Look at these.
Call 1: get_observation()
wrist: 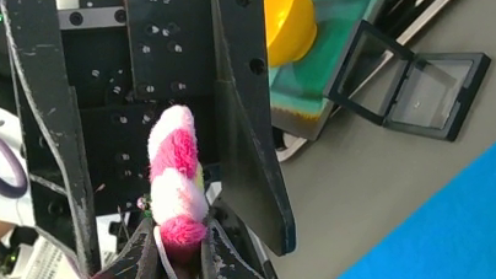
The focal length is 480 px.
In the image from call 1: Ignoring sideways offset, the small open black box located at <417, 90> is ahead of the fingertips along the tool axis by 22.5 cm.
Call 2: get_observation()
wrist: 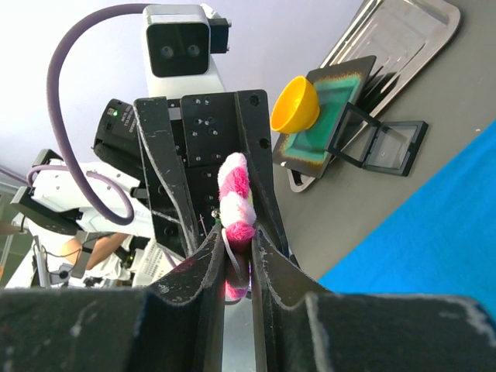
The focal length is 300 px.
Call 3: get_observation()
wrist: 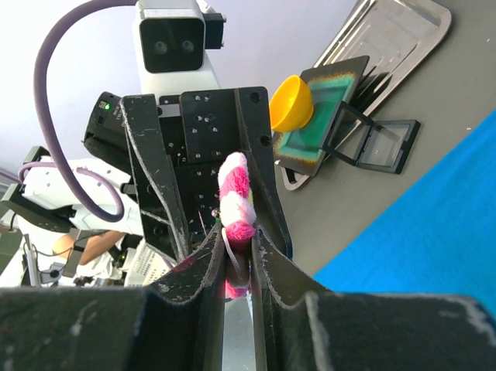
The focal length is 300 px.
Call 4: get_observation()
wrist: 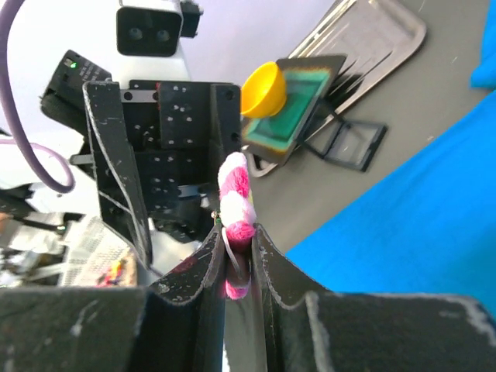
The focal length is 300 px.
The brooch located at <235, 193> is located 3.0 cm from the end effector's fingertips.
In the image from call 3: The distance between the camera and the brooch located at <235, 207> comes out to 12.2 cm.
